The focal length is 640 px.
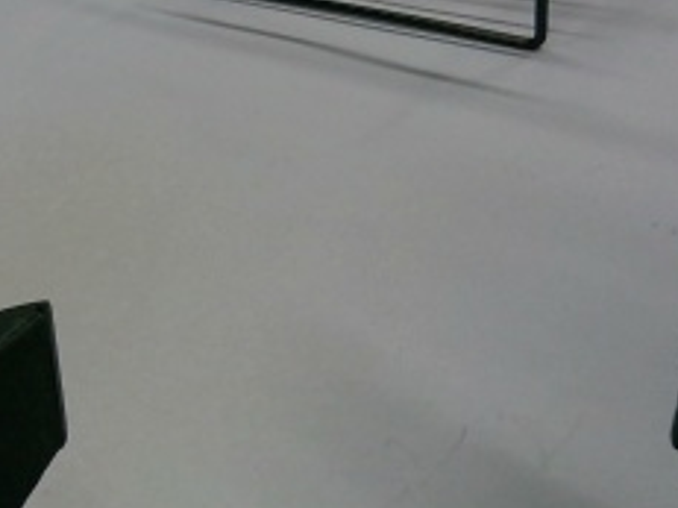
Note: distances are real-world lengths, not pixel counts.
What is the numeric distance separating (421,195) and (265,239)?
0.051 metres

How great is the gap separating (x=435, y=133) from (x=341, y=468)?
4.78 inches

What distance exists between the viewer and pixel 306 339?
0.175 meters

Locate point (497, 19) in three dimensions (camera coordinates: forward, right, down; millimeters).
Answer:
(260, 62, -93)

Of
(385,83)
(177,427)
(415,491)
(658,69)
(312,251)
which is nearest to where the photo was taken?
(415,491)

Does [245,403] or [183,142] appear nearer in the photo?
[245,403]

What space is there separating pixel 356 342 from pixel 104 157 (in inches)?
5.77

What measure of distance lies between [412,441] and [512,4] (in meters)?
0.193

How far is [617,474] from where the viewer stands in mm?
135

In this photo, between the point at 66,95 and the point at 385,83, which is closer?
the point at 385,83

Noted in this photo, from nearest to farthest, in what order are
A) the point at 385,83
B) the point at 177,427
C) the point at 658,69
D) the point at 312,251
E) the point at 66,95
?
1. the point at 177,427
2. the point at 312,251
3. the point at 658,69
4. the point at 385,83
5. the point at 66,95

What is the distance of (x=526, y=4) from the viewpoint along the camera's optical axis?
263mm

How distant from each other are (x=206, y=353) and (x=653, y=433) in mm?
113

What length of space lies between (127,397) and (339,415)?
2.42 inches

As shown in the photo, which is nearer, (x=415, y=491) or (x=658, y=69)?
(x=415, y=491)

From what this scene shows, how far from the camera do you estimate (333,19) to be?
29.0 cm

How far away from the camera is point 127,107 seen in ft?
0.915

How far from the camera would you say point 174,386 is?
0.173 metres

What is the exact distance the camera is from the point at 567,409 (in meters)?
0.147

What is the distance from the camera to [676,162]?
19.0 centimetres

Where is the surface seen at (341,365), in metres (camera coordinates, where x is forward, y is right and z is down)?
(0.167, 0.001, 0.029)

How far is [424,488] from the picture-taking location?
5.54 inches

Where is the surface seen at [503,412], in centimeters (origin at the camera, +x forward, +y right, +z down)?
(14.9, 3.8, 3.7)
